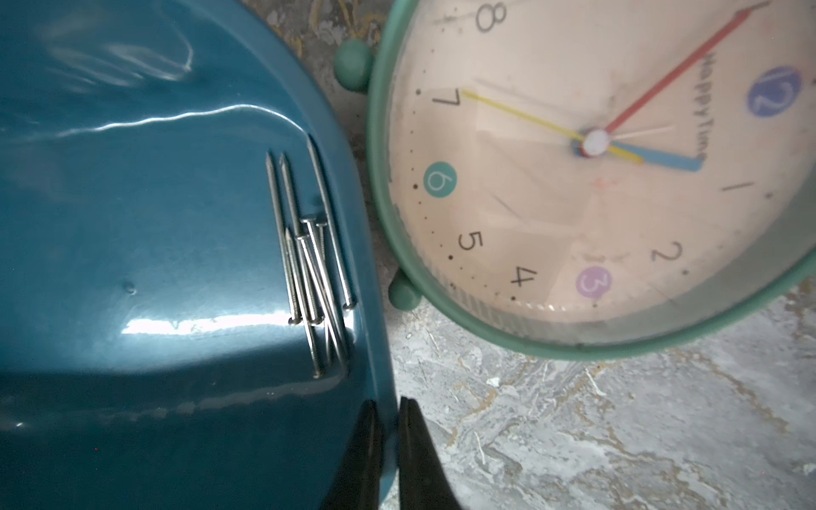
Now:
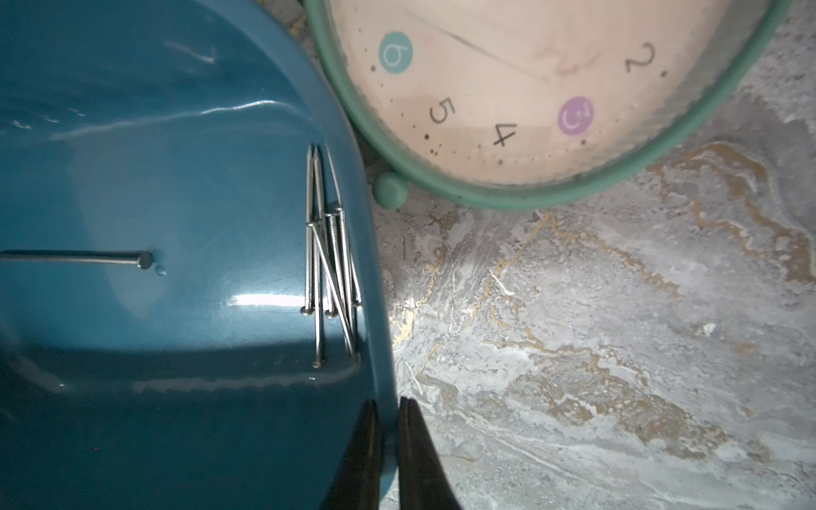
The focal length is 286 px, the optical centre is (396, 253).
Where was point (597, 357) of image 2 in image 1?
[678, 470]
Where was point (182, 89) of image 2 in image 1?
moved
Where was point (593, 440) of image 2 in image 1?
out of view
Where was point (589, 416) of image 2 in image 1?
out of view
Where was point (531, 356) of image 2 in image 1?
[607, 454]
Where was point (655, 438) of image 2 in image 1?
out of view
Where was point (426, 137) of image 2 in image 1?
moved
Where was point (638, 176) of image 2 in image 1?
[773, 312]
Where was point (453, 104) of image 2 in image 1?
moved
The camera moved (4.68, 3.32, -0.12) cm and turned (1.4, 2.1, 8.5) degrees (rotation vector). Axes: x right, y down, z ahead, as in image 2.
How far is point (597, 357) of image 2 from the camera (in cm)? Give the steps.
In image 1: (678, 470)
Lens distortion: small, but non-square pixels can throw off triangulation
Depth ≈ 14.9 cm
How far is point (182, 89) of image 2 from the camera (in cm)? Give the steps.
In image 1: it moved, so can't triangulate
Depth ≈ 11.7 cm
